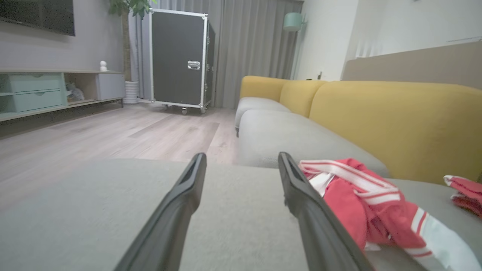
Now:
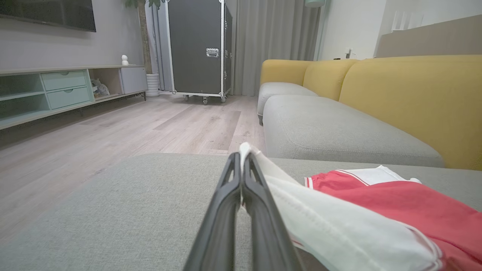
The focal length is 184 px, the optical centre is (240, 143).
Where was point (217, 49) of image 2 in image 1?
[199, 63]
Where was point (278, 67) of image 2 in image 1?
[257, 84]
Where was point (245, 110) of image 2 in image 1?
[224, 122]
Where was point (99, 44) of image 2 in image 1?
[78, 49]
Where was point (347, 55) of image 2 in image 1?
[318, 77]
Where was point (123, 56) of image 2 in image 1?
[102, 62]
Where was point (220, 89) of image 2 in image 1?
[199, 101]
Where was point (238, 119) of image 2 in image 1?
[216, 130]
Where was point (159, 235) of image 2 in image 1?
[116, 226]
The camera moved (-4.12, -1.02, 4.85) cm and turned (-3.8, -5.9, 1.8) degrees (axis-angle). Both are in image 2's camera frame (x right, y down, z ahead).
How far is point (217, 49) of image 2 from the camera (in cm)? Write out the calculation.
Match in image 1: (199, 63)
Lens distortion: small
With the camera's turn undone = (199, 63) rotated by (3.8, 5.9, -1.8) degrees = (215, 51)
Disparity in x = 215 − 217 = -2 px, too small to triangulate
Depth by eye ≈ 233.0 cm
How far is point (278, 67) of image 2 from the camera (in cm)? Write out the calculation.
Match in image 1: (257, 84)
Lens distortion: small
With the camera's turn undone = (257, 84) rotated by (3.8, 5.9, -1.8) degrees = (275, 68)
Disparity in x = 275 − 278 = -3 px, too small to triangulate
Depth by eye ≈ 261.0 cm
